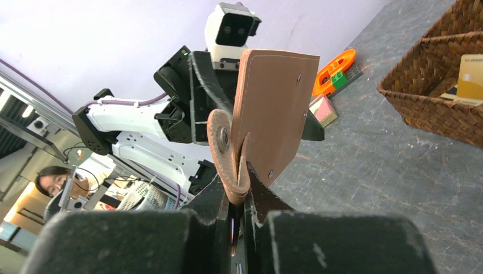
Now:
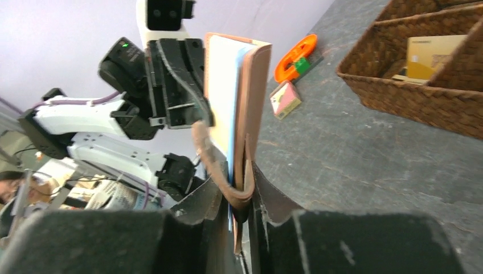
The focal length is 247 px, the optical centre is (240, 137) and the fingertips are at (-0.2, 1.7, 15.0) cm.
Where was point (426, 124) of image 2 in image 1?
[479, 147]
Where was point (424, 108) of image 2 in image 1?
[478, 130]
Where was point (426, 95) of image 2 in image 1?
[481, 116]
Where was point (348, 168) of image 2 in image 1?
[388, 188]
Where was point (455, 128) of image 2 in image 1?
out of view
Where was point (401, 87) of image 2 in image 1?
[452, 106]
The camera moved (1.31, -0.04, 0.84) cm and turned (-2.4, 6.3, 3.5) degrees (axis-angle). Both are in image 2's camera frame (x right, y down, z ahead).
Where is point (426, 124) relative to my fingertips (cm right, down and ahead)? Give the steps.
In image 1: (479, 147)
Lens distortion: small
Without the rotation = (479, 147) rotated by (2.4, -6.3, -3.5) degrees = (431, 124)
Parallax in x = 431 - 426 = 5 px, too small to triangulate
Depth by eye ~ 29.1 cm
Right of the camera ~ 22.2 cm
Down from the camera ~ -1.6 cm
Offset = (right, down, depth) - fingertips = (22.2, -1.6, 29.1) - (-0.2, 1.7, 15.0) = (22.4, -3.3, 14.1) cm
Would closing now pinch that exact spot? no
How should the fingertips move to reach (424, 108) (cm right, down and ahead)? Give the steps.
In image 1: (478, 130)
Lens distortion: small
Without the rotation = (478, 130) rotated by (2.4, -6.3, -3.5) degrees = (430, 108)
Parallax in x = 430 - 424 = 6 px, too small to triangulate
Depth by eye ~ 25.9 cm
Right of the camera ~ 19.5 cm
Down from the camera ~ -3.1 cm
Offset = (right, down, depth) - fingertips = (19.5, -3.1, 25.9) - (-0.2, 1.7, 15.0) = (19.7, -4.8, 10.9) cm
Would closing now pinch that exact spot? no
